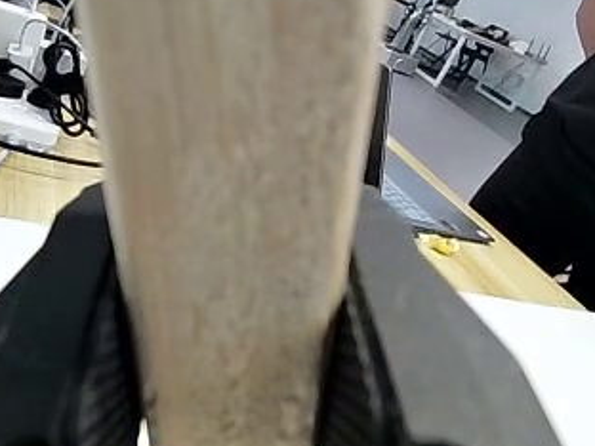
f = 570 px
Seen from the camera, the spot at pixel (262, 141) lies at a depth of 2.2 inches.
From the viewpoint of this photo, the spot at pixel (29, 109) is 25.3 inches away.
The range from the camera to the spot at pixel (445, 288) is 2.6 inches.
